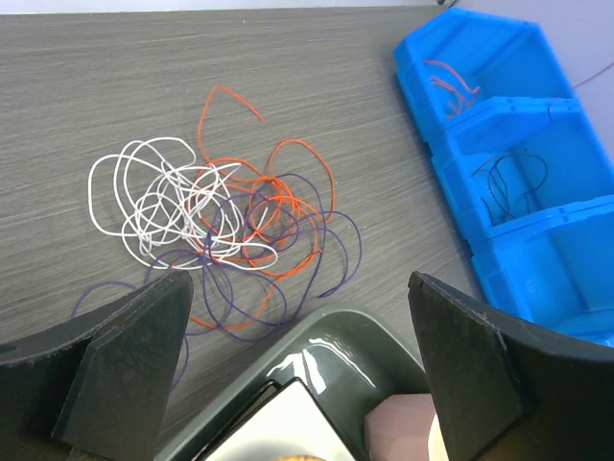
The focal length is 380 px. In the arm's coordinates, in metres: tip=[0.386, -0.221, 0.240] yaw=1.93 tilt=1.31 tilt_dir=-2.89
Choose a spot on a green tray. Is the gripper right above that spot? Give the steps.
Green tray: at (352, 364)
Where the gripper would land: (205, 345)
Gap right in the image ≈ 0.148 m
Gap up in the image ≈ -0.013 m
Image right, in the arm's axes = (cos(yaw), sin(yaw)) = (cos(1.93), sin(1.93)) = (-0.352, 0.936)
Image up, in the arm's axes = (-sin(yaw), cos(yaw)) = (-0.936, -0.352)
Move = gap right × image right + gap up × image up = 0.148 × (-0.352, 0.936) + (-0.013) × (-0.936, -0.352) = (-0.040, 0.143) m
Goal = tip + move = (0.386, -0.221) + (-0.040, 0.143) = (0.346, -0.078) m
Distance to move = √((-0.040)² + 0.143²) = 0.148 m
Lined up (within 0.02 m)? 0.148 ≥ 0.02, so no
